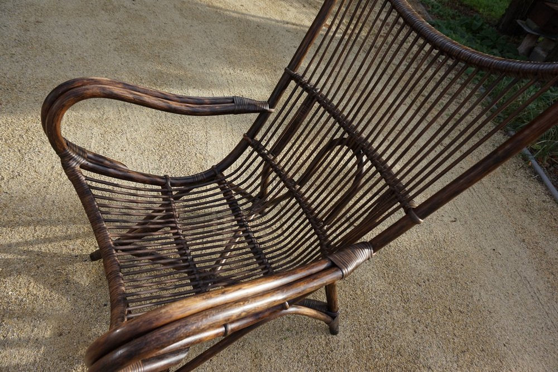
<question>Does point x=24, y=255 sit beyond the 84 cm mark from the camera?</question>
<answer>Yes.</answer>
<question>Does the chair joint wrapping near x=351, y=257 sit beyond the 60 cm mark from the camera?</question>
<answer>Yes.</answer>
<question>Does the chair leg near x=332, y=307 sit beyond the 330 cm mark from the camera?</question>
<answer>No.</answer>
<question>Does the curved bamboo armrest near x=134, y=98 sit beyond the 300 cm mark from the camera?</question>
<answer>No.</answer>
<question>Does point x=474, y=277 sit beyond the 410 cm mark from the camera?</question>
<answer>No.</answer>
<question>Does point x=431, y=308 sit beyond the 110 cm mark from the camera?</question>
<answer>Yes.</answer>
